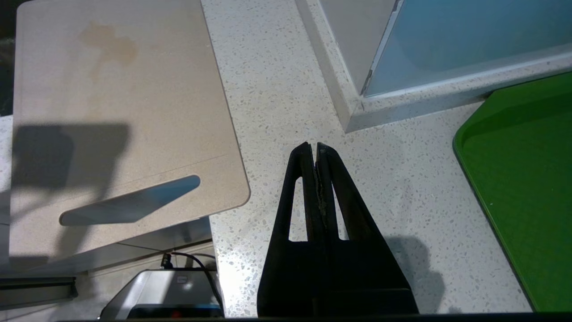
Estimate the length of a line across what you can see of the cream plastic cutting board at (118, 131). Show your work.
Physical span ≈ 26.8 cm
Edge pixels: (14, 131), (233, 131)
Span in the image = 233 - 14 = 219 px
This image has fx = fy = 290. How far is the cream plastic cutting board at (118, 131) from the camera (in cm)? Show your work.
Depth = focal length * physical span / span in the image = 290 * 26.8 / 219 = 35.5 cm
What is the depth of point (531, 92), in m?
0.319
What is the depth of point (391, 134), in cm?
33.5
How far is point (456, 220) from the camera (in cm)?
30.0
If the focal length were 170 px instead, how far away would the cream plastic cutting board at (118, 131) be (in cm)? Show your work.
Depth = focal length * physical span / span in the image = 170 * 26.8 / 219 = 20.8 cm
